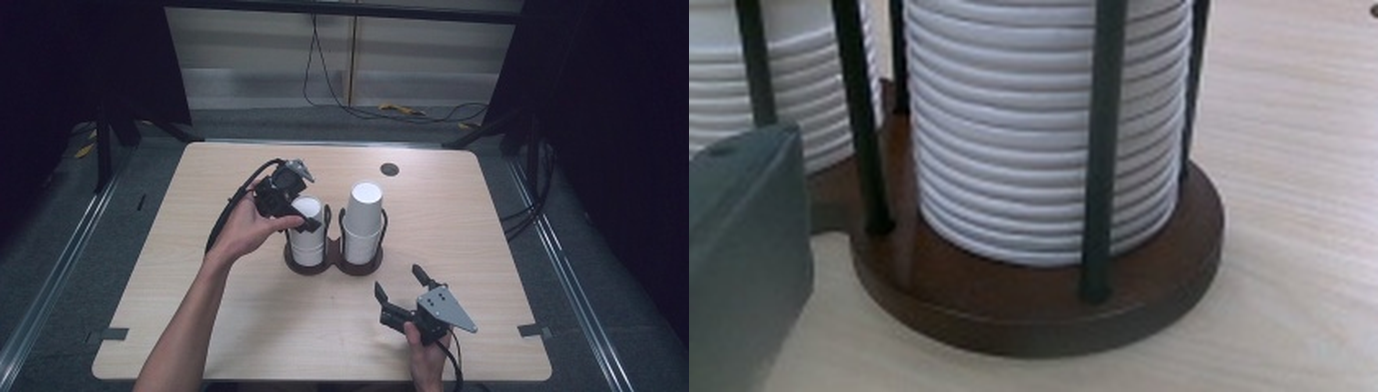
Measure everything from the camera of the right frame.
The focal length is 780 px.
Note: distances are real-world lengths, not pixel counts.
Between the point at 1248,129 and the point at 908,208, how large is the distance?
134 mm

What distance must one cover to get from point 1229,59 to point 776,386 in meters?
0.24

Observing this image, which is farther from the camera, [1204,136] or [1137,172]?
[1204,136]

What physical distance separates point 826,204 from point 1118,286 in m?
0.09

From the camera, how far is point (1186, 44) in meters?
0.19

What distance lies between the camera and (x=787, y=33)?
21.9 centimetres

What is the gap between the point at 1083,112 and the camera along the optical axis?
17.9 centimetres

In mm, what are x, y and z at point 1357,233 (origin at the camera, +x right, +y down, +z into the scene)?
(96, 11, 231)

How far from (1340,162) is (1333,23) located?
0.494 ft

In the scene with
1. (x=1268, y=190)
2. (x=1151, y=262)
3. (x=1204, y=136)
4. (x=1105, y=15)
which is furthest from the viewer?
(x=1204, y=136)

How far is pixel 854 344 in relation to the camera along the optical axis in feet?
0.64

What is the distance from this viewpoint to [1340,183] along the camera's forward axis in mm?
254

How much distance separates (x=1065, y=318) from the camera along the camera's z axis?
18.4cm

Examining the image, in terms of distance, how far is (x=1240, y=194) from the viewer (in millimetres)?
249

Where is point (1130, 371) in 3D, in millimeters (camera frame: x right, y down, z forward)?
(23, 41, 186)

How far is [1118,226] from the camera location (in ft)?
0.65

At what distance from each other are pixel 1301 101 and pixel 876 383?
0.21m

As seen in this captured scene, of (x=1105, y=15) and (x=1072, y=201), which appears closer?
(x=1105, y=15)

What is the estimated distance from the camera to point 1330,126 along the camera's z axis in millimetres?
288

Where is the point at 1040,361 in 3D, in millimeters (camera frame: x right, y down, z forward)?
(2, 39, 189)

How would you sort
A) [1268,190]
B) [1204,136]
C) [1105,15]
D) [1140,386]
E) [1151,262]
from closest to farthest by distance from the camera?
[1105,15] → [1140,386] → [1151,262] → [1268,190] → [1204,136]

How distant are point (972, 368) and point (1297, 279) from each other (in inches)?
3.60

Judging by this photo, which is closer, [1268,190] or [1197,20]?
[1197,20]
